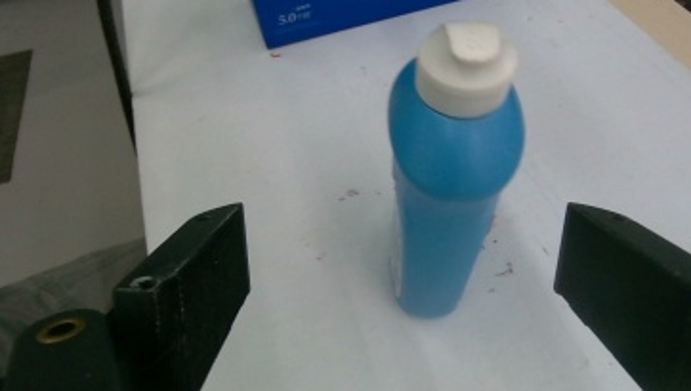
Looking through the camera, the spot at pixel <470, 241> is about 187 millimeters away.
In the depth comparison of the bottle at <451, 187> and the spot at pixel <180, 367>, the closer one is the spot at pixel <180, 367>.
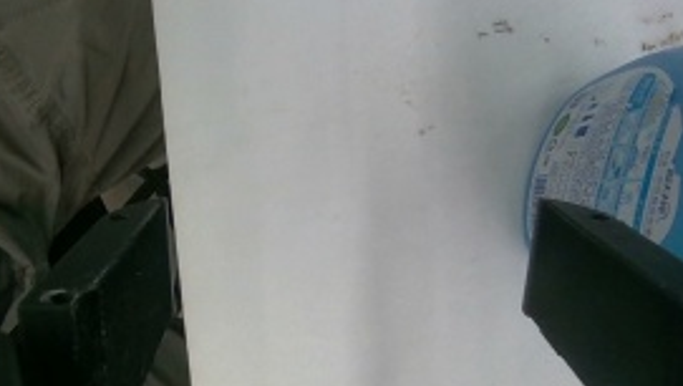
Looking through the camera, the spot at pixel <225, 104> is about 250 millimeters away.
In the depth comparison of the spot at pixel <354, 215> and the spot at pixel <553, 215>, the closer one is the spot at pixel <553, 215>.
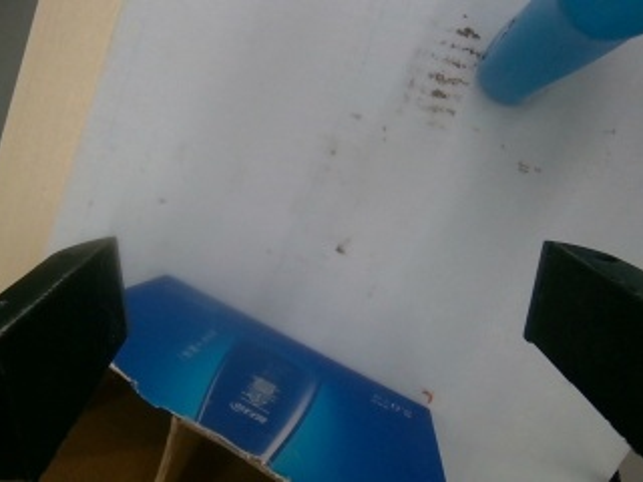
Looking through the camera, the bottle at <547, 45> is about 216 millimeters away.
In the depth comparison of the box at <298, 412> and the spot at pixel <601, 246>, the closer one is the box at <298, 412>.
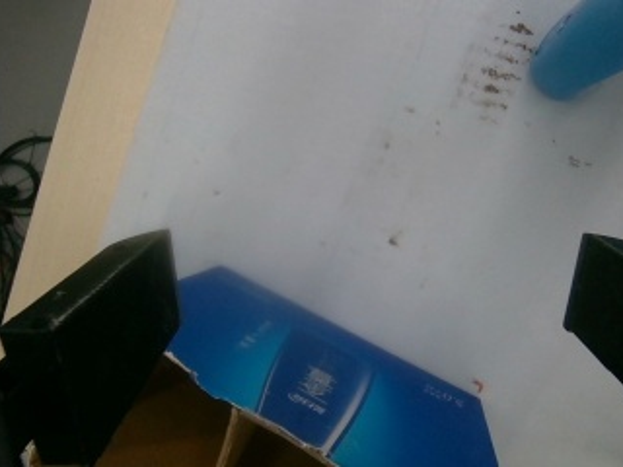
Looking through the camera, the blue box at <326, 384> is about 257 millimeters away.
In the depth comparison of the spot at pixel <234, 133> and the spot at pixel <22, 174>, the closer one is the spot at pixel <234, 133>.
